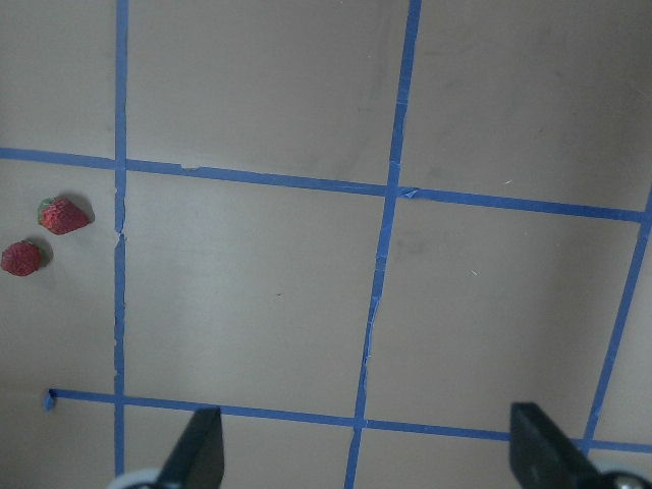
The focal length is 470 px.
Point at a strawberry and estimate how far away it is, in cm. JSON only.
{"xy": [59, 216], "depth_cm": 40.4}
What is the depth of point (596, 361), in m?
0.462
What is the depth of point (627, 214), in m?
0.426
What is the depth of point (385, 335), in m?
0.457
